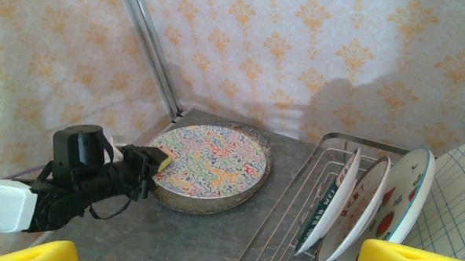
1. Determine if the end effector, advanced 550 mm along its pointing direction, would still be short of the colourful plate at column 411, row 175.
no
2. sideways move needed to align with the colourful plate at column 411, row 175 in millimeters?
With respect to the gripper tips, the lateral displacement of the colourful plate at column 411, row 175 is 255 mm to the right.
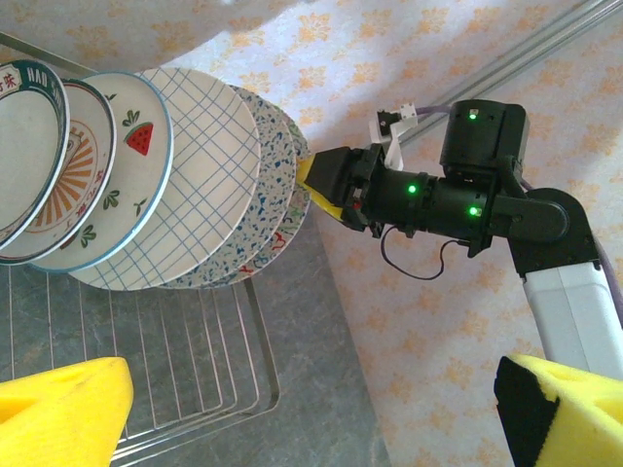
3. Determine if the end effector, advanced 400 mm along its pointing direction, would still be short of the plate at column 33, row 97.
no
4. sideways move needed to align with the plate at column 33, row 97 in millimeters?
With respect to the gripper tips, the lateral displacement of the plate at column 33, row 97 is 241 mm to the left.
